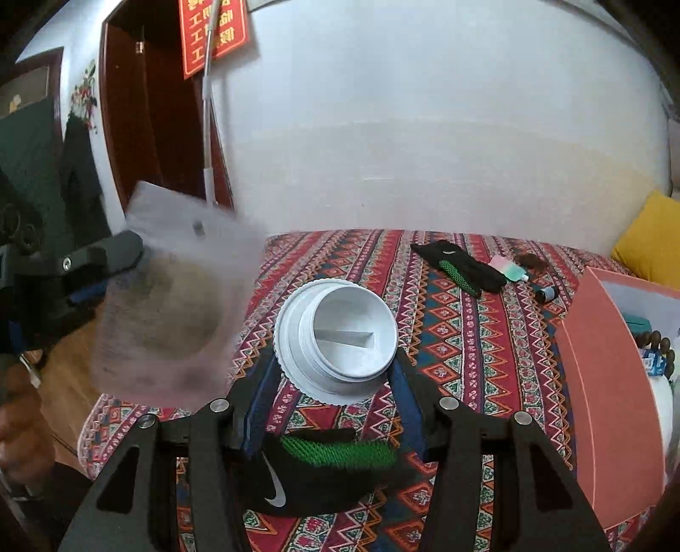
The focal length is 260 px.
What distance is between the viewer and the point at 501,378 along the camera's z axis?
0.873 ft

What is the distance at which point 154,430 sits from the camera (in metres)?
0.058

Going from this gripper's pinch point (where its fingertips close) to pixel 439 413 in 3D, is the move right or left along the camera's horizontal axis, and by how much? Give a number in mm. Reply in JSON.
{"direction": "right", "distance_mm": 33}

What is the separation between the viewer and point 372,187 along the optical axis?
28.42 inches

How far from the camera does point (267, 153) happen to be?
0.761 m

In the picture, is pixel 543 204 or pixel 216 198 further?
pixel 216 198

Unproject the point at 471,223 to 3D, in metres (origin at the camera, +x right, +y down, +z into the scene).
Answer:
(0.400, -0.187, 0.672)

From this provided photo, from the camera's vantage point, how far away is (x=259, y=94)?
0.647m

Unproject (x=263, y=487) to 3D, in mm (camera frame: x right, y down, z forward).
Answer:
(-68, 192, 190)

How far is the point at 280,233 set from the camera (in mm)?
912

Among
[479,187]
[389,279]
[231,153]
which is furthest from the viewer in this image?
[231,153]

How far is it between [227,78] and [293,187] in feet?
1.618

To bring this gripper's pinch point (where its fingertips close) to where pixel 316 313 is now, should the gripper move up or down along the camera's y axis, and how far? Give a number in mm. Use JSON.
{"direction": "up", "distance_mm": 26}

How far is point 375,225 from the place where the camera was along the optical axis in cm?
78.2

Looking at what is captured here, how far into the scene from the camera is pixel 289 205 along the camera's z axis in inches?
33.12

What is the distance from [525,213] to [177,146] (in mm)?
1456

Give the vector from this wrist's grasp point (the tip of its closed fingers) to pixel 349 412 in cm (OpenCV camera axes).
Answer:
(1.7, 10.4, 14.2)

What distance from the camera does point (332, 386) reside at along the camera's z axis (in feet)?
0.324

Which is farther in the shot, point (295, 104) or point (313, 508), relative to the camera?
point (295, 104)

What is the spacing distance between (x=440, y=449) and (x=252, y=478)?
0.223 meters

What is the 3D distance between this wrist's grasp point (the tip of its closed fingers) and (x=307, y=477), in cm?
16.1

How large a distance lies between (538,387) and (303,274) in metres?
0.472

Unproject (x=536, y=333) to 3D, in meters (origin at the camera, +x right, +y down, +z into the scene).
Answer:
(0.314, 0.071, 0.312)

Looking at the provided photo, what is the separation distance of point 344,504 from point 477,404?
0.182m

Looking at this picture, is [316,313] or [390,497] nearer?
[316,313]

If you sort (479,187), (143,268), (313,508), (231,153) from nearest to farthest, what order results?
(143,268) → (313,508) → (479,187) → (231,153)

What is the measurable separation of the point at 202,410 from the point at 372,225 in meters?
0.768
